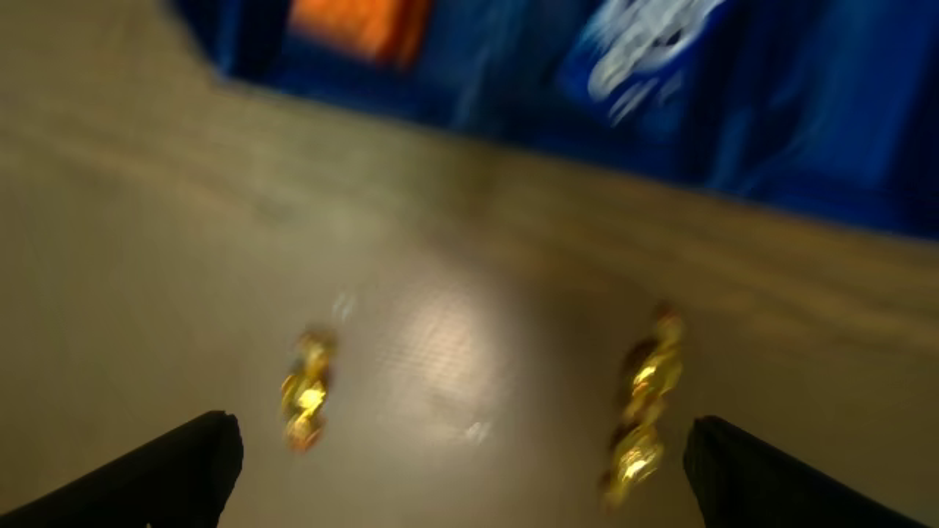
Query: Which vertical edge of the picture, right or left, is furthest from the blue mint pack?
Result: Left
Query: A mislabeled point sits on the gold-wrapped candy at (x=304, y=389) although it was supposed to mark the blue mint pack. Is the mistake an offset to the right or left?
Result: Left
